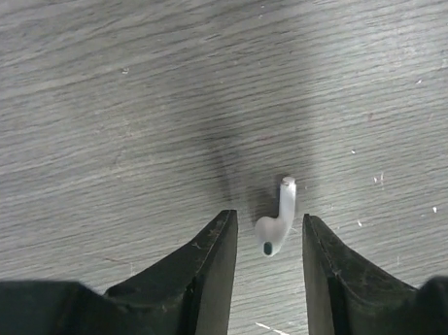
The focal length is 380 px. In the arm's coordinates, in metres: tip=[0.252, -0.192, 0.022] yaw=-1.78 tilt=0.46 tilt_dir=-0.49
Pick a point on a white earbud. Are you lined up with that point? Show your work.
White earbud: at (271, 230)
Going straight down, the gripper lands at: (264, 207)
Error right in the image ≈ 0.002 m
Error up in the image ≈ -0.011 m
Image right, in the arm's axes = (cos(yaw), sin(yaw)) = (cos(-1.78), sin(-1.78)) = (-0.208, -0.978)
Image up, in the arm's axes = (-sin(yaw), cos(yaw)) = (0.978, -0.208)
Move = error right × image right + error up × image up = 0.002 × (-0.208, -0.978) + (-0.011) × (0.978, -0.208) = (-0.011, 0.000) m
Target = tip + move = (0.252, -0.192) + (-0.011, 0.000) = (0.241, -0.192) m
Distance to move = √((-0.011)² + 0.000²) = 0.011 m
Lined up (within 0.02 m)? 0.011 < 0.02, so yes
